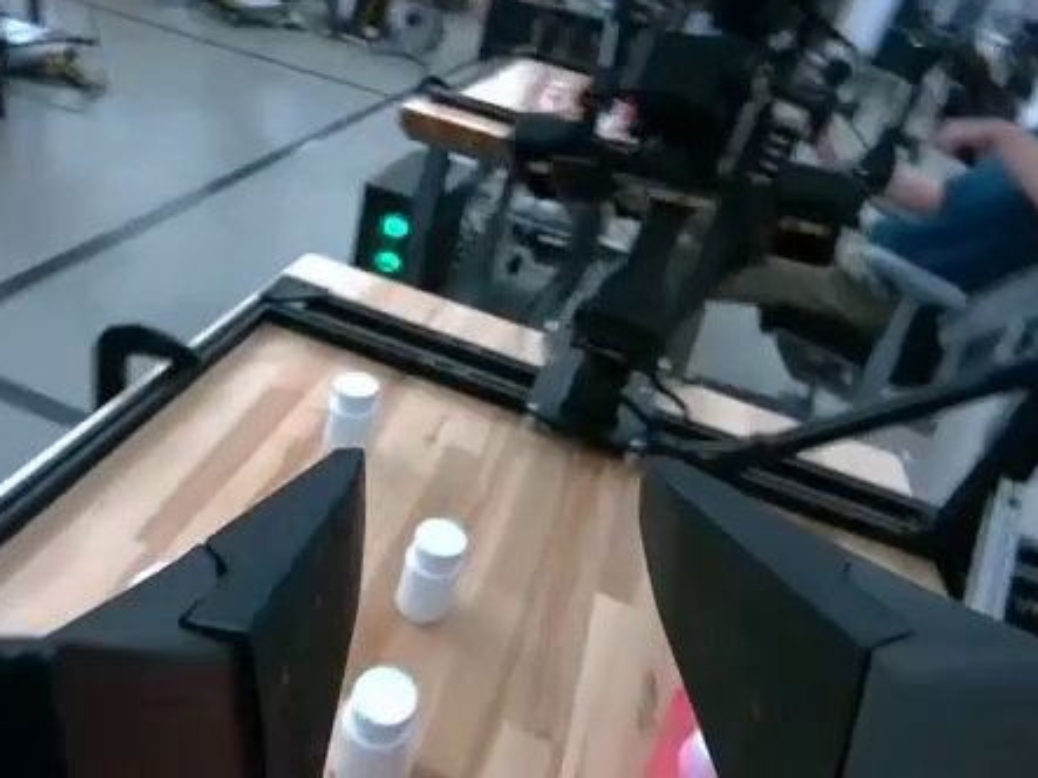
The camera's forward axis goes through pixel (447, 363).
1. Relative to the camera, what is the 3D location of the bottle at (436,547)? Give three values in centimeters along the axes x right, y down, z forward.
[-0.6, 12.6, 51.9]
